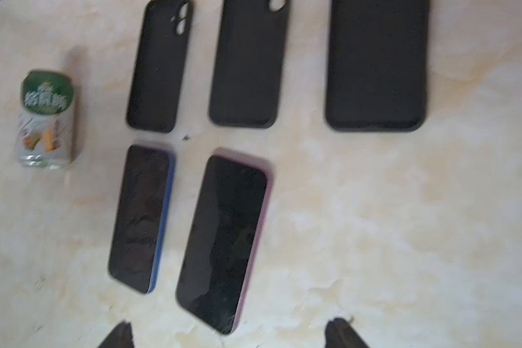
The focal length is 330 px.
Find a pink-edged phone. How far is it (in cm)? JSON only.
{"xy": [234, 189], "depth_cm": 30.6}
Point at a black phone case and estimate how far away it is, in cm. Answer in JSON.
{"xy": [156, 77], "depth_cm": 38.3}
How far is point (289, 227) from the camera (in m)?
0.283
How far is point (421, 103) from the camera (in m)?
0.240
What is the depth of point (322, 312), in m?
0.260
